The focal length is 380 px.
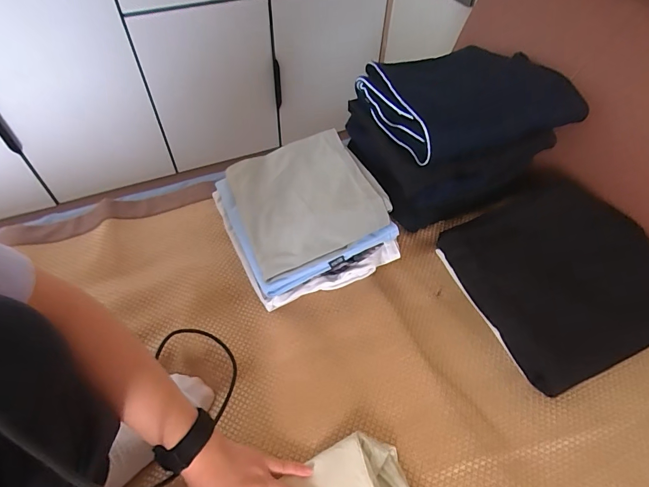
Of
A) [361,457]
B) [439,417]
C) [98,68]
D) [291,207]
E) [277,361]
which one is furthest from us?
[98,68]

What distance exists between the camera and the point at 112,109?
1208 millimetres

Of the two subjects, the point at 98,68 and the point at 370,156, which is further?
the point at 98,68

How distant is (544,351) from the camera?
48.5 centimetres

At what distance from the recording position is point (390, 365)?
1.665 ft

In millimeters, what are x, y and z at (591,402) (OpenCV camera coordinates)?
(333, 199, 484)

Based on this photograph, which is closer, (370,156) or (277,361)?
(277,361)

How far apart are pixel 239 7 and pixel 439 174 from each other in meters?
0.808

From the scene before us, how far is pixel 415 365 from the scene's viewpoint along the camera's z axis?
502 mm

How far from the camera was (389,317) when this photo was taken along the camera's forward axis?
0.546 meters

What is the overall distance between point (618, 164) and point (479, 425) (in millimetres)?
450

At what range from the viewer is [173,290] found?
57.3 centimetres

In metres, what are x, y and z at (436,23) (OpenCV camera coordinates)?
(0.347, -0.682, 1.180)

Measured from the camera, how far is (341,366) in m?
0.512

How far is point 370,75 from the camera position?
0.642 meters

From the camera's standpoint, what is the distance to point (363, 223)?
0.551m

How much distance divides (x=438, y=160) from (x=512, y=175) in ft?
0.504

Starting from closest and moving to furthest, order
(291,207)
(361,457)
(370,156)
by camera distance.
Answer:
1. (361,457)
2. (291,207)
3. (370,156)

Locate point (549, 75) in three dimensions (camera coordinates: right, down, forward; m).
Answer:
(0.340, -0.254, 0.585)

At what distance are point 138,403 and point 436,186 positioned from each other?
0.471m

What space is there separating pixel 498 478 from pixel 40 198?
140.4 centimetres

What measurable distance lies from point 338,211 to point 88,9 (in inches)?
38.55

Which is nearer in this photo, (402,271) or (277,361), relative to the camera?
(277,361)
